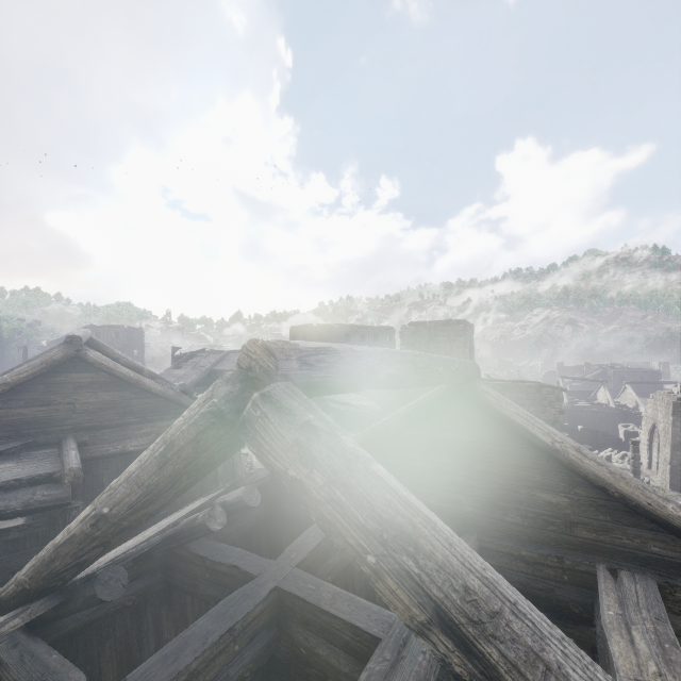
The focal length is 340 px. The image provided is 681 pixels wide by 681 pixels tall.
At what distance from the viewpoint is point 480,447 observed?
18.9 feet

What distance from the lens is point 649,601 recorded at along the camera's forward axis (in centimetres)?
400

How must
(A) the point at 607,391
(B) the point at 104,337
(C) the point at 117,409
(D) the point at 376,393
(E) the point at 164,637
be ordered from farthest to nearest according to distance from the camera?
(B) the point at 104,337 → (A) the point at 607,391 → (D) the point at 376,393 → (C) the point at 117,409 → (E) the point at 164,637

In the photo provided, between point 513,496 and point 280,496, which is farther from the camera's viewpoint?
point 280,496

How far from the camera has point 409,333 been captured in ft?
85.6

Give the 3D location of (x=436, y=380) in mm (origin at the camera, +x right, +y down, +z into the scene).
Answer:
(1270, 526, 4492)

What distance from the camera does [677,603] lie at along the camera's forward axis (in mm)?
4336

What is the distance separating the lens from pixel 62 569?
3053 mm

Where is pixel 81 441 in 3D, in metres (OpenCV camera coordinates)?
(-7.48, 2.90, 9.84)

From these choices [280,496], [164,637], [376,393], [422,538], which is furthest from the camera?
[376,393]

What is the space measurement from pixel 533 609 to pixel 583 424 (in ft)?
161

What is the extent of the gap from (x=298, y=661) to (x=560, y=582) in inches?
253

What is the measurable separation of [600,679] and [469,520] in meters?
5.02

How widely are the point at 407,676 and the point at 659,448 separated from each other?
35223 millimetres

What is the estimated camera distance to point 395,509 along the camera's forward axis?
1568mm

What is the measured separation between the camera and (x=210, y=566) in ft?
17.0

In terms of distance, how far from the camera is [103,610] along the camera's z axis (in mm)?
4934

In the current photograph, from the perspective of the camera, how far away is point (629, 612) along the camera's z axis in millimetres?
3824

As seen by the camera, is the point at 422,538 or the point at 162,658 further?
the point at 162,658

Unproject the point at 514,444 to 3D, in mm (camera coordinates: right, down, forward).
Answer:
(2816, 1679, 5512)

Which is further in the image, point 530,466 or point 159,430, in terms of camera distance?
point 159,430

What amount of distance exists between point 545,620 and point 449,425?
190 inches

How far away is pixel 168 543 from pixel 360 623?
2.62 m
